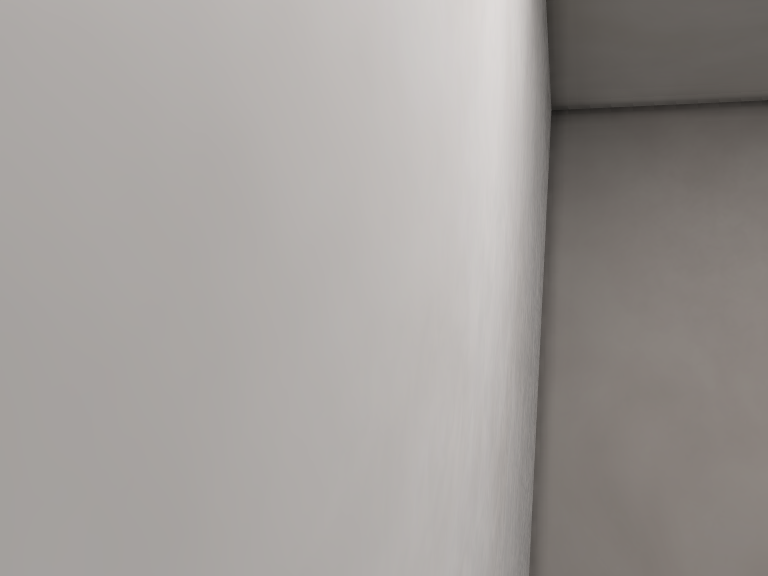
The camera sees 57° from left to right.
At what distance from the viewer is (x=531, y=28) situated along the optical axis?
0.97 metres

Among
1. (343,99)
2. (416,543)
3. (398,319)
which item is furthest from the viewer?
(416,543)

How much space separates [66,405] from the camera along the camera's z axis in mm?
93

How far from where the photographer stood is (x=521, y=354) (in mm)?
1078

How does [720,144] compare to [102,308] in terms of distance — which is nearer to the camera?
[102,308]

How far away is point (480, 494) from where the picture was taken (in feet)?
1.95

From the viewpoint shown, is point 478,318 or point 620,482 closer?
point 478,318

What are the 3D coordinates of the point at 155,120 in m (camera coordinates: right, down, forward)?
(-0.035, -0.026, 0.110)

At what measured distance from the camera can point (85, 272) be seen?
9.6 centimetres

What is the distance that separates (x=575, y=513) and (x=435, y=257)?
1632 millimetres

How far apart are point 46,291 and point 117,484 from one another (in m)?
0.03

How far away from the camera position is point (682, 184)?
1.80 m

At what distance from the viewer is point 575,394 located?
1832 mm

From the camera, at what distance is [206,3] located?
4.86 inches

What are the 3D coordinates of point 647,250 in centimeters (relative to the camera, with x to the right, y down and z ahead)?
(66.9, -9.5, 181.2)

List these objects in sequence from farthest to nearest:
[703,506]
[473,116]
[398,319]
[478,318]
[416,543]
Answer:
[703,506] → [478,318] → [473,116] → [416,543] → [398,319]

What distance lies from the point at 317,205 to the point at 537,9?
3.362ft

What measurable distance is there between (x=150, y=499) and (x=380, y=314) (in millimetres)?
142

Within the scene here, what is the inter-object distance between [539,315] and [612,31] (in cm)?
66.0

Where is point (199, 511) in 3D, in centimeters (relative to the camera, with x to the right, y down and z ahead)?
(-3.3, 4.0, 12.9)

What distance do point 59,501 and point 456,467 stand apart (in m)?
0.38

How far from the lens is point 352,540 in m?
0.23

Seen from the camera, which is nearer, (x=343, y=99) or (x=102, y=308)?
(x=102, y=308)
